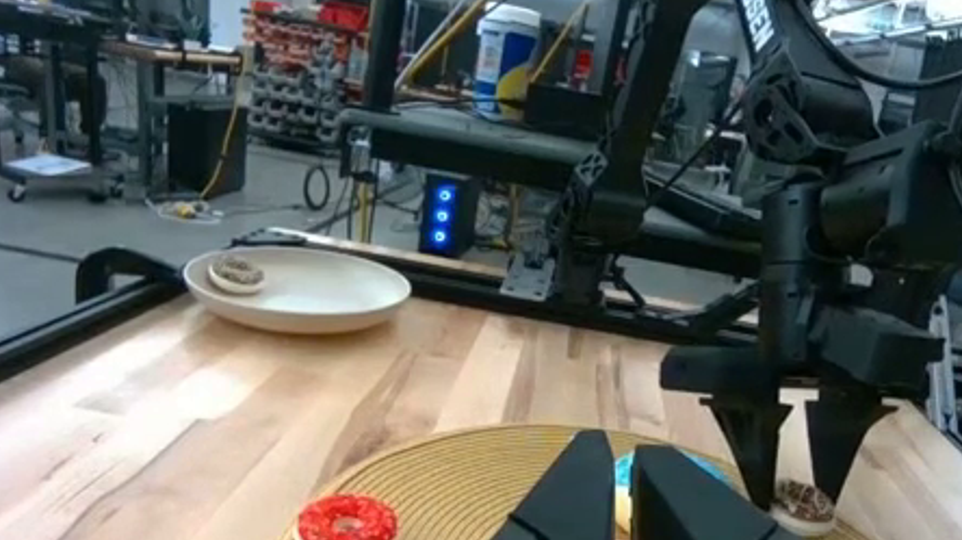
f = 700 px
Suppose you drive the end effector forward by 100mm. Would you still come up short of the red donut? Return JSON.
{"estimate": true}
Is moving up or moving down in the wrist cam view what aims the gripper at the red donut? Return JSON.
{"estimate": "down"}
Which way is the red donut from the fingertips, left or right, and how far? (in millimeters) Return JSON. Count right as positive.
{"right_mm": -115}
